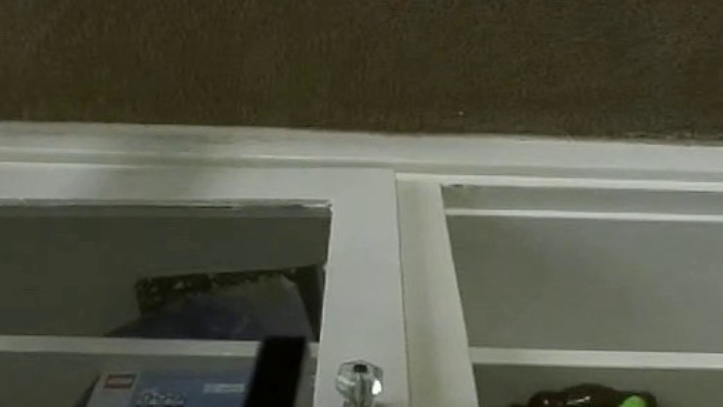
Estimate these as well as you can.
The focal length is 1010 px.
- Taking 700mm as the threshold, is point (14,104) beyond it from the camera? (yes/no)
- yes
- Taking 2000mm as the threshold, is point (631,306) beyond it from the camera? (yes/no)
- no
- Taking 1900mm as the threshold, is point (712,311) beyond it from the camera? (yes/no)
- no
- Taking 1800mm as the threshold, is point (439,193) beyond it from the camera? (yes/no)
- no
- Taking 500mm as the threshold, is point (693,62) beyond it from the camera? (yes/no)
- yes
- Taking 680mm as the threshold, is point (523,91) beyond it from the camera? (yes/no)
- yes
